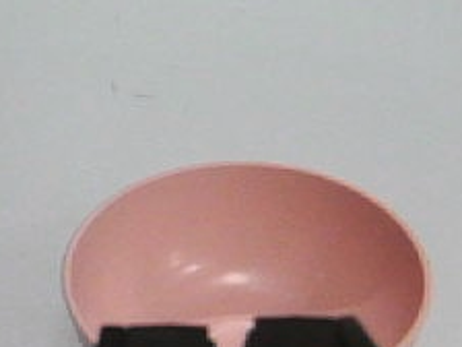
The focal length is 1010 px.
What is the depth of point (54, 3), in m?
0.705
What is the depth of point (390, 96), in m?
0.595
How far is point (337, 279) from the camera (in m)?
0.417
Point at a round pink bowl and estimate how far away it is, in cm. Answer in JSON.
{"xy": [227, 246], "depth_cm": 42.5}
